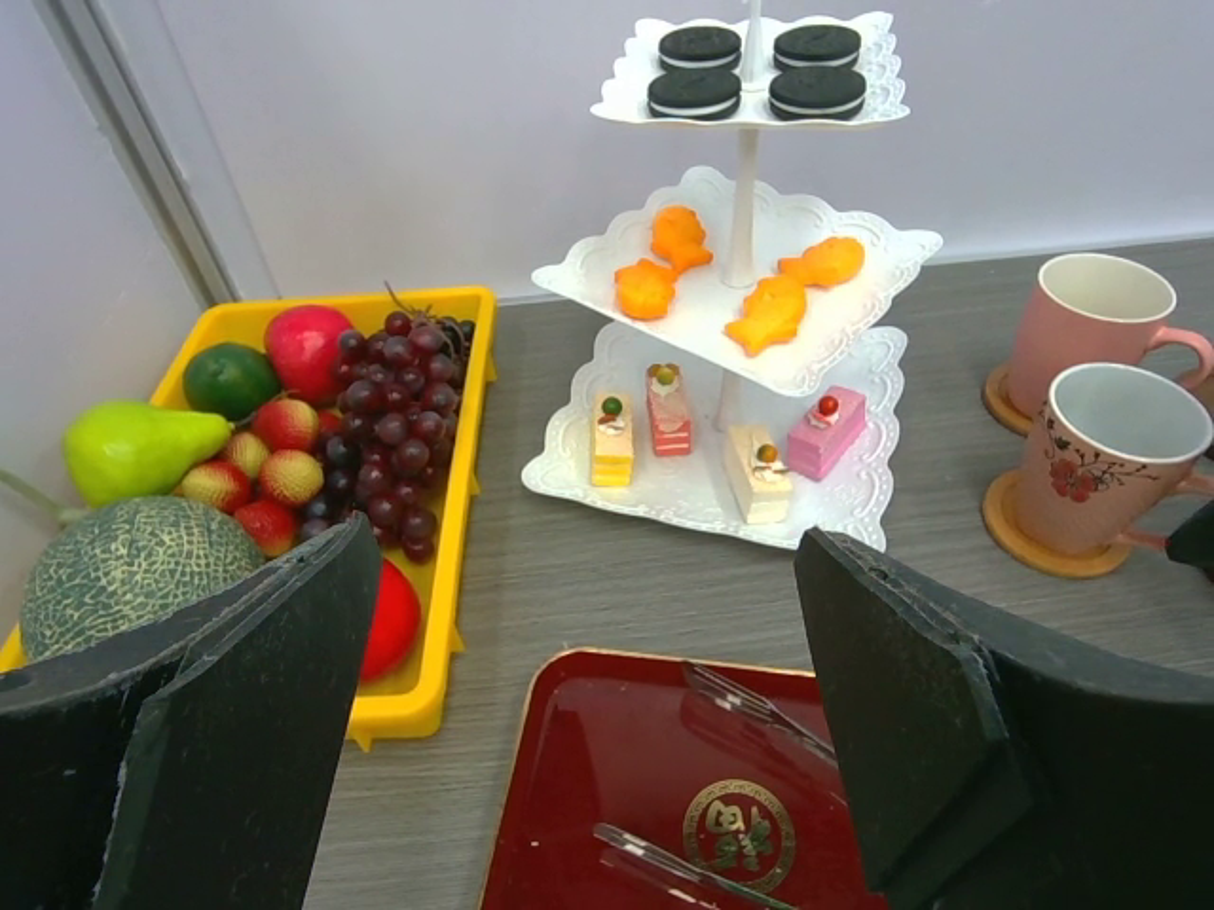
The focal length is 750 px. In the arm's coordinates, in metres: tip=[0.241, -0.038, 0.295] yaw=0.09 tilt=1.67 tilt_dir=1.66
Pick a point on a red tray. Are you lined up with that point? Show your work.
Red tray: pixel (626, 749)
Going straight down, the gripper lands: below the picture
Gap right in the picture: about -0.002 m
Gap up in the picture: about 0.084 m
Picture right, in the arm's axes = (cos(yaw), sin(yaw)) = (cos(0.09), sin(0.09)) = (0.996, 0.090)
Picture up, in the arm's axes = (-sin(yaw), cos(yaw)) = (-0.090, 0.996)
Move = gap right * picture right + gap up * picture up = -0.002 * (0.996, 0.090) + 0.084 * (-0.090, 0.996) = (-0.010, 0.083) m
Target = tip + move = (0.241, -0.038) + (-0.010, 0.083) = (0.231, 0.045) m
Distance to move = sqrt((-0.010)^2 + 0.083^2) = 0.084 m
Lined up (within 0.02 m)? 0.084 >= 0.02, so no
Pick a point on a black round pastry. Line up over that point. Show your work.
Black round pastry: pixel (685, 93)
Going straight down, the gripper lands: below the picture
Gap right in the picture: about 0.042 m
Gap up in the picture: about 0.288 m
Picture right, in the arm's axes = (cos(yaw), sin(yaw)) = (cos(0.09), sin(0.09)) = (0.996, 0.090)
Picture up, in the arm's axes = (-sin(yaw), cos(yaw)) = (-0.090, 0.996)
Move = gap right * picture right + gap up * picture up = 0.042 * (0.996, 0.090) + 0.288 * (-0.090, 0.996) = (0.016, 0.291) m
Target = tip + move = (0.241, -0.038) + (0.016, 0.291) = (0.257, 0.253) m
Distance to move = sqrt(0.016^2 + 0.291^2) = 0.291 m
Lined up before moving (within 0.02 m)? 0.291 >= 0.02, so no
